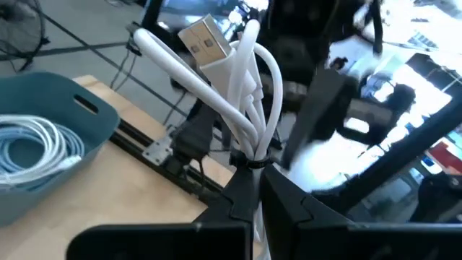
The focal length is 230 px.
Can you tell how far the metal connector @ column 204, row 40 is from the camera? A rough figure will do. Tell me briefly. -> The metal connector @ column 204, row 40 lies at roughly 9 cm from the camera.
